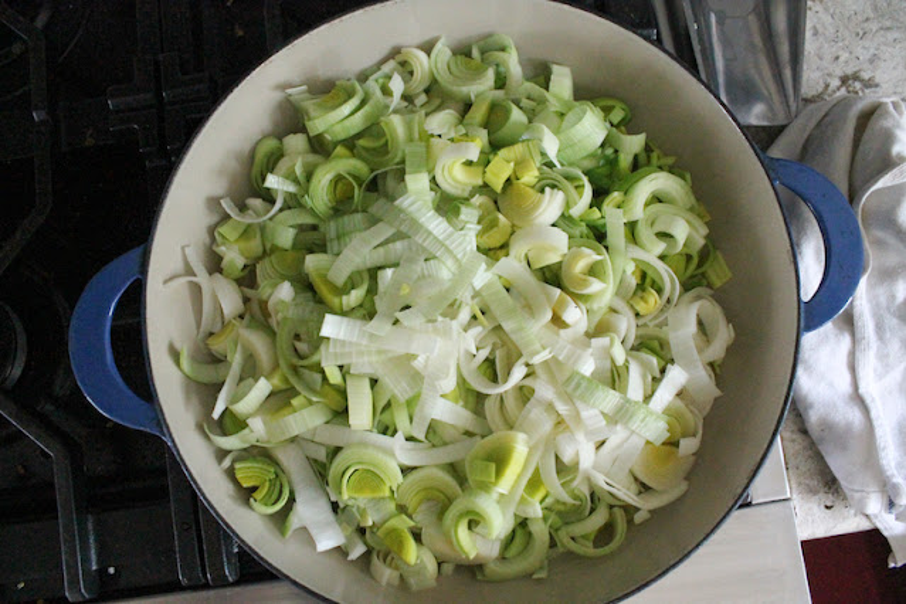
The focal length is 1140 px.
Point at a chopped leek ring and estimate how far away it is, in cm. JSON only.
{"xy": [657, 190], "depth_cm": 58.0}
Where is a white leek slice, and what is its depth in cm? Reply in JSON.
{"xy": [376, 340], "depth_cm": 53.5}
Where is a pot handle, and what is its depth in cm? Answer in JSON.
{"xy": [101, 350], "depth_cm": 53.0}
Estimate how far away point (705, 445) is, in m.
0.57
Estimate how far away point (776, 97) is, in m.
0.66
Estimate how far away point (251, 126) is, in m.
0.58
